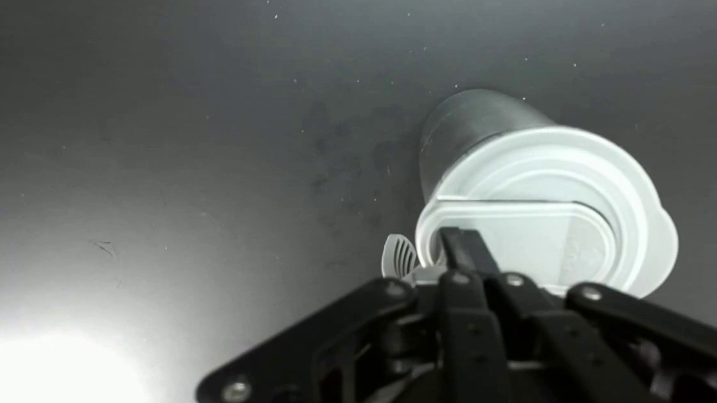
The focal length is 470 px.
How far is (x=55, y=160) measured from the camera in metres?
0.46

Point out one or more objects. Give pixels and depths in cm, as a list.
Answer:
- oblong panel (534, 244): 18.1 cm

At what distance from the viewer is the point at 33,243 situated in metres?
0.49

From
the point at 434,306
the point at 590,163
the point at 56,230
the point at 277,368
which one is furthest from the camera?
the point at 56,230

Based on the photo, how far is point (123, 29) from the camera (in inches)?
16.35

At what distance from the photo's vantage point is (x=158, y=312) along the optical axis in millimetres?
492

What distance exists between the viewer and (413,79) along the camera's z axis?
1.293 ft

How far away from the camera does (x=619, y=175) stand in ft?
0.57

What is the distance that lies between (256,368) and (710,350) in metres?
0.09

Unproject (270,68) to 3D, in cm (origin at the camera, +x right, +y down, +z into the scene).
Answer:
(-7.5, -11.3, 40.8)

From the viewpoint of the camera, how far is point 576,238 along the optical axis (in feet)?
0.59

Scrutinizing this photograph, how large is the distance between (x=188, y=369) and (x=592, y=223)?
0.46 m

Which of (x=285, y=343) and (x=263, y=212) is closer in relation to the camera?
(x=285, y=343)

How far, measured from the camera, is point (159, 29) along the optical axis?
0.41 meters

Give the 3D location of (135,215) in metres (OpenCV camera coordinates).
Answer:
(-0.214, 0.013, 0.464)

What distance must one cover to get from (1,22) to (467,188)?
45.9 cm

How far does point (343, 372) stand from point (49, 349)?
549 mm

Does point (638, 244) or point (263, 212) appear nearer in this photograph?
point (638, 244)
